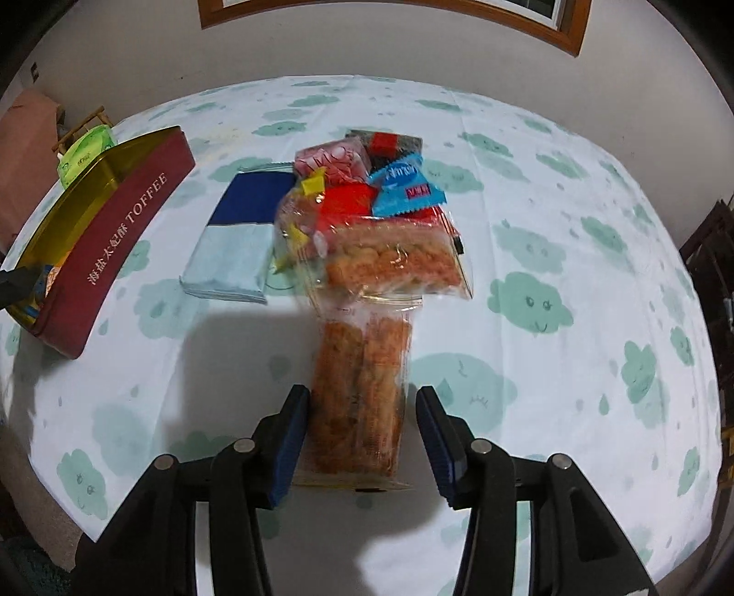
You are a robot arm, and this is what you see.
- the surface at (320, 382) z distance from camera: 0.11 m.
- the surface at (187, 334) or the surface at (469, 130) farther away: The surface at (469, 130).
- the surface at (185, 378) observed depth: 0.13 m.
- the surface at (448, 455) z distance from camera: 0.07 m.
